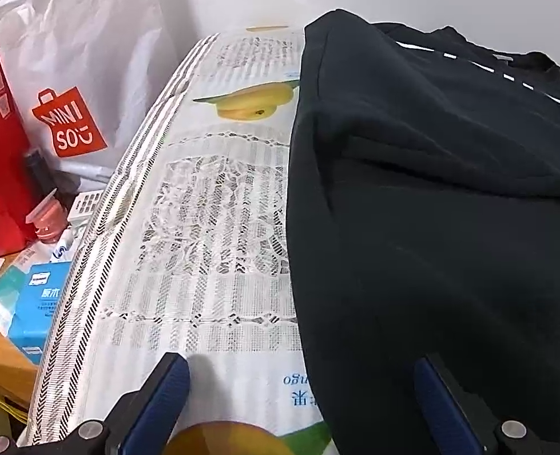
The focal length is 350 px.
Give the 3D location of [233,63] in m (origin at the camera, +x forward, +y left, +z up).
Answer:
(0.318, 0.047, 0.161)

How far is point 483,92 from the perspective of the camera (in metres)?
0.247

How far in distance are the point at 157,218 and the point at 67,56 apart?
28.6 cm

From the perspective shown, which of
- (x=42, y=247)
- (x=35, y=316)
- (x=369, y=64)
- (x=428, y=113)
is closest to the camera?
(x=428, y=113)

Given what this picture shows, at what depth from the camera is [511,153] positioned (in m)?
0.189

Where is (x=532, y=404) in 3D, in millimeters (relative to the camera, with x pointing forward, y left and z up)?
(93, -93, -63)

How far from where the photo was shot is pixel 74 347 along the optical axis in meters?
0.123

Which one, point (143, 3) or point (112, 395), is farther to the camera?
point (143, 3)

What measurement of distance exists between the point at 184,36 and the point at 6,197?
318 mm

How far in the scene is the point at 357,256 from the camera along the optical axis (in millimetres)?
141

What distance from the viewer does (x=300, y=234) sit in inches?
5.73

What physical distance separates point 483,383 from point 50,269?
0.356 m

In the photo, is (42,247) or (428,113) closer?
(428,113)

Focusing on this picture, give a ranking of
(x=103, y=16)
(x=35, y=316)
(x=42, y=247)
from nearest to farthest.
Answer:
1. (x=35, y=316)
2. (x=103, y=16)
3. (x=42, y=247)

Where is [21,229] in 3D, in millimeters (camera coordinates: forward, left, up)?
(370, 339, 7)

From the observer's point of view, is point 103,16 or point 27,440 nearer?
point 27,440

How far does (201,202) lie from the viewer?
179 mm

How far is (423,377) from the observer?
0.095 m

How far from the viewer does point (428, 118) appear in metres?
0.191

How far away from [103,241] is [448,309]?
164mm

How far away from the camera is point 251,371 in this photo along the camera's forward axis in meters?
0.118

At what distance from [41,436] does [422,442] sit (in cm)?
14.2

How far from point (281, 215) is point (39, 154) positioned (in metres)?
0.399
